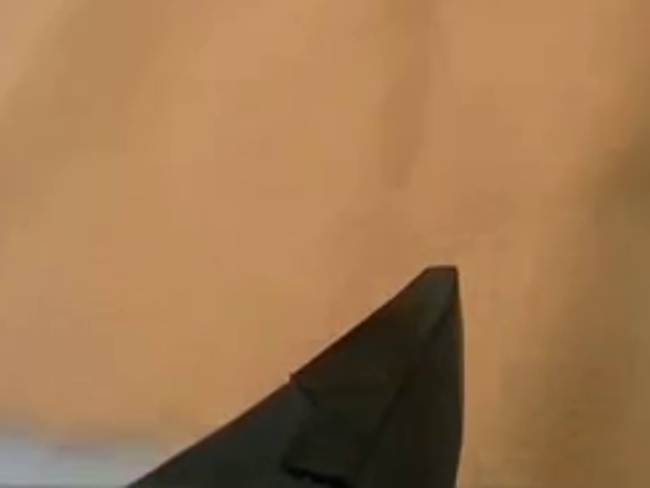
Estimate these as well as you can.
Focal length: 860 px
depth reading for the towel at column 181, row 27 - 23.4 cm.
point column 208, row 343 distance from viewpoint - 19.1 cm.
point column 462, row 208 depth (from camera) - 18.6 cm.
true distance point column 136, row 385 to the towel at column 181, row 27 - 9.6 cm.
